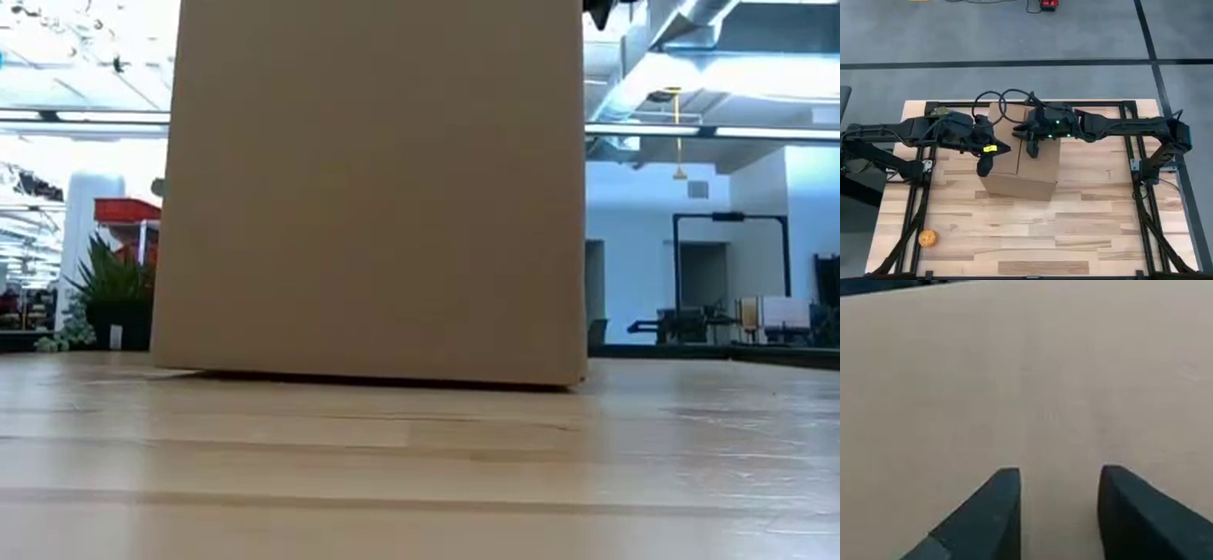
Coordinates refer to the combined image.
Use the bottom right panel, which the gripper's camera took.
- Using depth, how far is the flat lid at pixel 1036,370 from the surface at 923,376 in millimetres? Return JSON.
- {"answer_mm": 30}
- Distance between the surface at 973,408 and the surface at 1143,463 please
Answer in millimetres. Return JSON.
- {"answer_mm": 43}
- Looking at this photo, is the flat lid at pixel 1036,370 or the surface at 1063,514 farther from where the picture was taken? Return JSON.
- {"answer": "flat lid at pixel 1036,370"}
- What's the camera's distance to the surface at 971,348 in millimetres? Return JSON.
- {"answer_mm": 145}
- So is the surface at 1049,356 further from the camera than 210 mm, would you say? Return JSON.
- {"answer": false}
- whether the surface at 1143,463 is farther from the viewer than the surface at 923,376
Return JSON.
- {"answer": false}
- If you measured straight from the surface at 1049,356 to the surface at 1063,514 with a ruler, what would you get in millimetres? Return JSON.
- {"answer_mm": 49}
